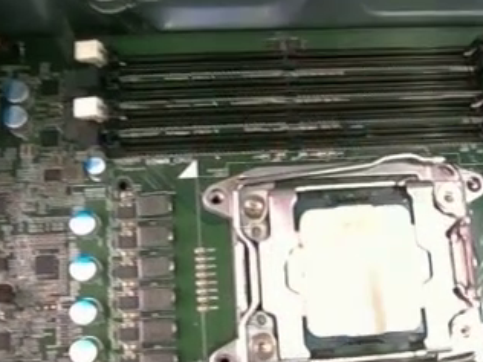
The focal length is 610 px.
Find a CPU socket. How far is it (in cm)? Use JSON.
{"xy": [353, 260], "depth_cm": 20.7}
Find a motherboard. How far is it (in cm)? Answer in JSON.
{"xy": [459, 219], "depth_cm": 21.7}
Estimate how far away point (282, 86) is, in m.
0.22
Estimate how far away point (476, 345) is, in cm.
20.8
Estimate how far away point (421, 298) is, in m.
0.21
